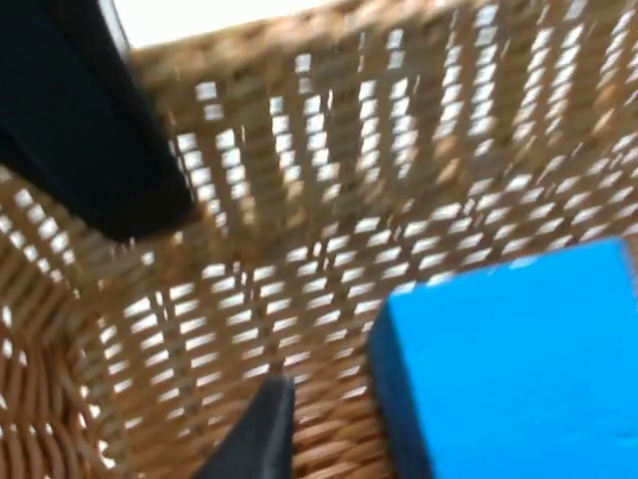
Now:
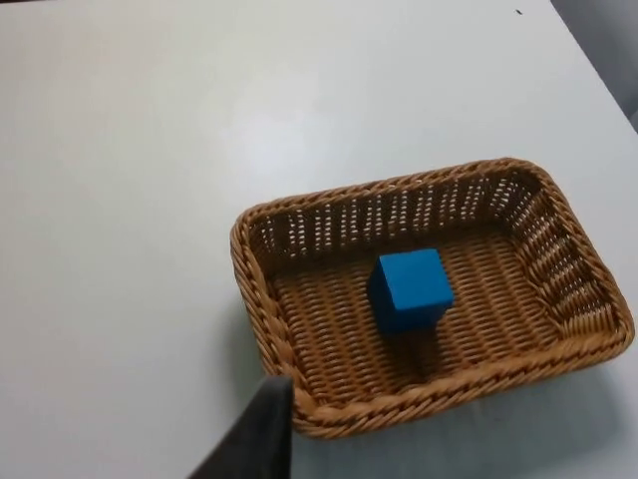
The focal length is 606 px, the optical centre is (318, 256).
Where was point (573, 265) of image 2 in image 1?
out of view
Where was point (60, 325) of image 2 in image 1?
out of view
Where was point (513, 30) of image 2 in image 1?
out of view
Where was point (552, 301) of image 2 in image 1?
out of view
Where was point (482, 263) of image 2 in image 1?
hidden
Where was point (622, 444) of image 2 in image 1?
out of view
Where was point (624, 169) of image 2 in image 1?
out of view
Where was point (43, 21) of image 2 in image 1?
out of view
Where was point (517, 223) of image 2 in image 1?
out of view
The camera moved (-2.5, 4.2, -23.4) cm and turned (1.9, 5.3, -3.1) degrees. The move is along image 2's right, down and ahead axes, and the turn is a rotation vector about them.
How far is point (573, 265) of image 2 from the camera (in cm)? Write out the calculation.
In image 1: out of view, so can't triangulate
Estimated depth ≈ 52.8 cm
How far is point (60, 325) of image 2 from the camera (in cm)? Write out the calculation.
In image 1: out of view, so can't triangulate
Estimated depth ≈ 48.6 cm
